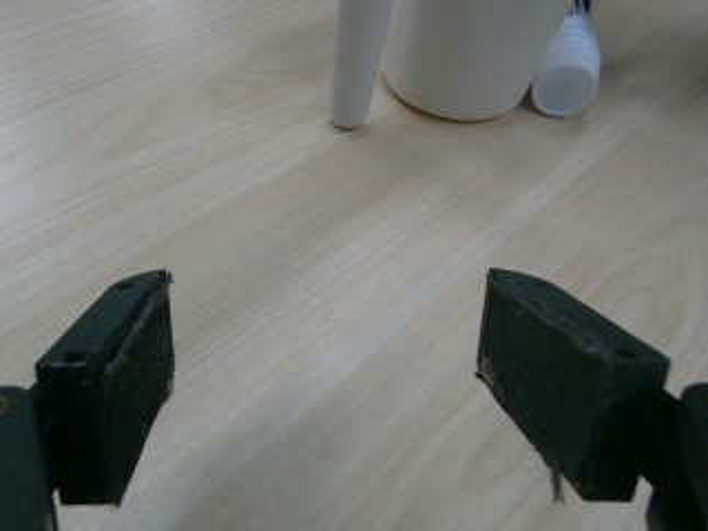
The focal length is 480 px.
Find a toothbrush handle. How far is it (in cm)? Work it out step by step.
Pixel: (359, 56)
Opposite edges: (335, 62), (377, 66)
Size in the image = sqrt((377 - 335)^2 + (66 - 62)^2) = 42 px
Physical size ≈ 1.7 cm
Depth = focal length * physical size / size in the image = 480 * 1.7 / 42 = 19.4 cm
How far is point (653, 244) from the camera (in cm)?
18.5
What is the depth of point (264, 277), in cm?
16.7
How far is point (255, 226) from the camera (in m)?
0.180
